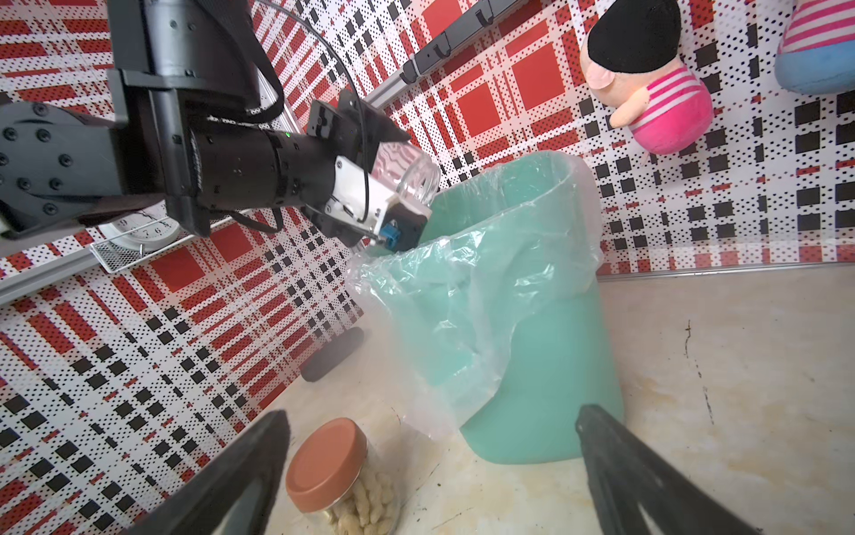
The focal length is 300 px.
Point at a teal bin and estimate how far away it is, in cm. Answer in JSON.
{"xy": [488, 298], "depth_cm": 22.1}
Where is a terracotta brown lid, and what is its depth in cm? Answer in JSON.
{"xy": [327, 459], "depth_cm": 30.1}
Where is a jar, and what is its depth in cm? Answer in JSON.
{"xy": [339, 485], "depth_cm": 28.4}
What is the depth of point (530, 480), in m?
0.312
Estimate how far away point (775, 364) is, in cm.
30.0
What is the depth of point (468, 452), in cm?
37.0
